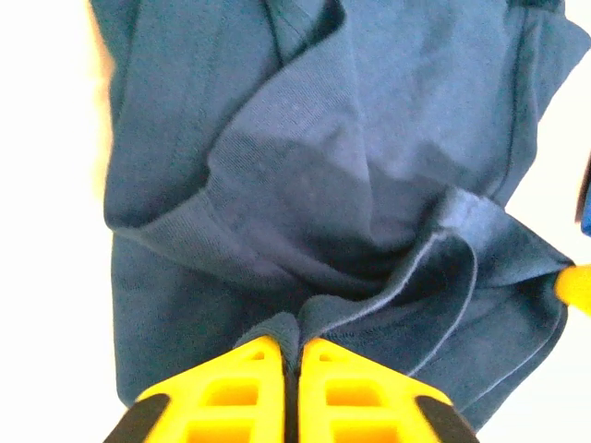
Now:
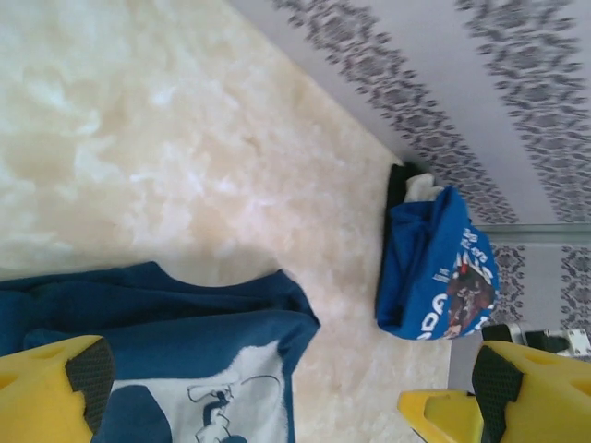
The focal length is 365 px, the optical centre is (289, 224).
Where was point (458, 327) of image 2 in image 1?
out of view
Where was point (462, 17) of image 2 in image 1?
out of view
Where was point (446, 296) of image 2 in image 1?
out of view
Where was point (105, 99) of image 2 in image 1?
out of view
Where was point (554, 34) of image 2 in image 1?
out of view
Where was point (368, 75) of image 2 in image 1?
out of view
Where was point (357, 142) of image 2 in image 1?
out of view
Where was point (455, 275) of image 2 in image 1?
out of view
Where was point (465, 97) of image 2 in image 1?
out of view
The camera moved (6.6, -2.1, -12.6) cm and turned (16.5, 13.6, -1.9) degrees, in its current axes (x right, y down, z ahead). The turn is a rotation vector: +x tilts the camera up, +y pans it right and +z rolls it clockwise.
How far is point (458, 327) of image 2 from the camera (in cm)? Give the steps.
Same point in image 1: out of view, so can't triangulate
Depth: about 57.0 cm
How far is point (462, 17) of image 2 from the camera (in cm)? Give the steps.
Same point in image 1: out of view, so can't triangulate
Depth: about 30.5 cm
